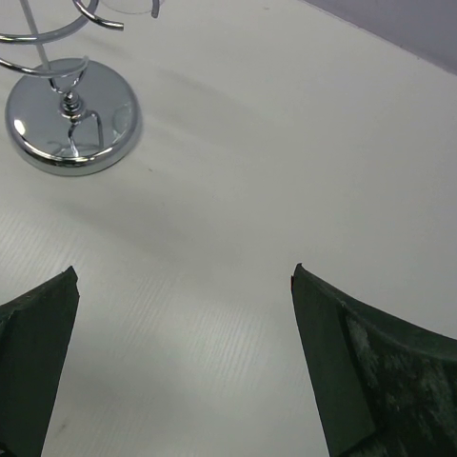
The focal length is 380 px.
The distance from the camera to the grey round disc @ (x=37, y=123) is 40.0 cm.
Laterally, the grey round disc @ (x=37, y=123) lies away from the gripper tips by 16.6 cm left.
